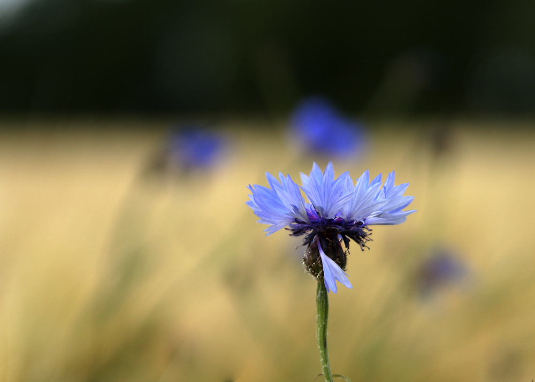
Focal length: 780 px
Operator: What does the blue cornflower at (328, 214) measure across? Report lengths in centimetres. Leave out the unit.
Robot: 3.4
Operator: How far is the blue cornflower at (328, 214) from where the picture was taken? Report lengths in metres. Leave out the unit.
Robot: 0.173
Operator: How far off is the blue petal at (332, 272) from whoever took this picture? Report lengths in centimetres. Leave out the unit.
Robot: 16.7
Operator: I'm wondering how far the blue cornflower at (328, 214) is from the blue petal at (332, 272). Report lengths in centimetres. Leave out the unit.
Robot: 1.3
